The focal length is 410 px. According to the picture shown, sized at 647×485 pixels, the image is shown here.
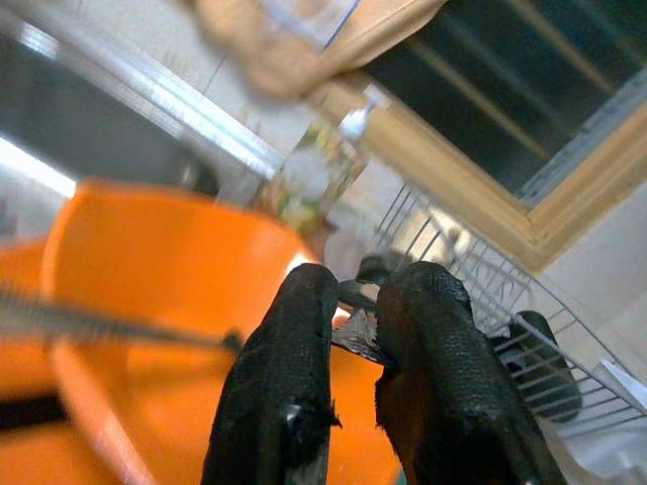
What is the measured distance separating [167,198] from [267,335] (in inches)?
7.28

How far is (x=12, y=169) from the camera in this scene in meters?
0.481

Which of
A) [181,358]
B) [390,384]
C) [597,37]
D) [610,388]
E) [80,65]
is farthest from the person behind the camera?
[597,37]

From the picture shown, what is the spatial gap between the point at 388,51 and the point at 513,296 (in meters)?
0.431

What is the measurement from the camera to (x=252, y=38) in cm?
51.7

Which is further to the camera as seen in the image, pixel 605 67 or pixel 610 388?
pixel 605 67

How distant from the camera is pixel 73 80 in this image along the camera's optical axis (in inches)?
18.58

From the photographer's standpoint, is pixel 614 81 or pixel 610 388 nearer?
pixel 610 388

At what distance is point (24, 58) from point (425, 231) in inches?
19.75

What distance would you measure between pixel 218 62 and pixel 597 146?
1.909 ft

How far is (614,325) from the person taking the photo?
664 millimetres

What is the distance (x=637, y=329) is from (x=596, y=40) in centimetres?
44.3

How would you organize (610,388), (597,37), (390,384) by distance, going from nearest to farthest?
(390,384) < (610,388) < (597,37)

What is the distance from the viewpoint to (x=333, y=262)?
44.3 centimetres

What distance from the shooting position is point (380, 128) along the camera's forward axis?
57.6 centimetres

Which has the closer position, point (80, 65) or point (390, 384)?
point (390, 384)

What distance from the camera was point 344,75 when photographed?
575mm

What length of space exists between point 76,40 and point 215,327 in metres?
0.461

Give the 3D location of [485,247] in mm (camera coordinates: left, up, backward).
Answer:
(-253, -12, -631)

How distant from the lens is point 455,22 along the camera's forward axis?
1.948 ft

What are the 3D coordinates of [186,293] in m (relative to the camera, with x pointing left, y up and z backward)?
(0.083, -0.033, -0.247)

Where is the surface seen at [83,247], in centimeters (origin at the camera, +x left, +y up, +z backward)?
(10.4, -0.3, -17.7)

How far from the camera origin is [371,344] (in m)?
0.100
